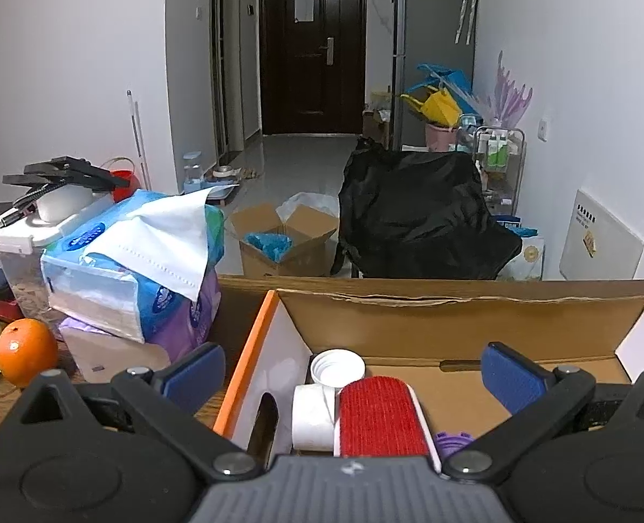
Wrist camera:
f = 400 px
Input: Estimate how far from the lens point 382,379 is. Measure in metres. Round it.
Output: Roughly 0.27 metres.
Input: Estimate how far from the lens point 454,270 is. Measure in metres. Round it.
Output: Roughly 1.24 metres.
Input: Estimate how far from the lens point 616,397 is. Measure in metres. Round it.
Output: Roughly 0.08 metres.
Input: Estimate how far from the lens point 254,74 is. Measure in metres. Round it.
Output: Roughly 4.07 metres.
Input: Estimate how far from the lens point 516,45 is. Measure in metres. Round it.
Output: Roughly 1.66 metres.
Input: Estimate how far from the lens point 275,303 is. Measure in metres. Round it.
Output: Roughly 0.29 metres.
